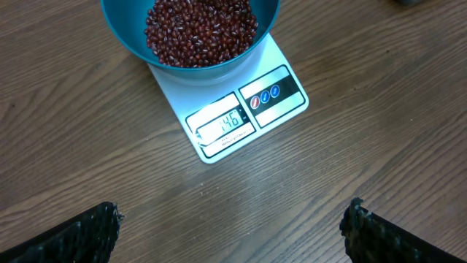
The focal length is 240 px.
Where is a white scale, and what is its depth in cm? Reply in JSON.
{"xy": [229, 108], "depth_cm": 28.7}
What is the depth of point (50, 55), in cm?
31.2
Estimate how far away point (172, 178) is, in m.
0.290
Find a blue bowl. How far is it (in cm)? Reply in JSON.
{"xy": [125, 12], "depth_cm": 24.6}
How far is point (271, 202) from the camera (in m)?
0.289
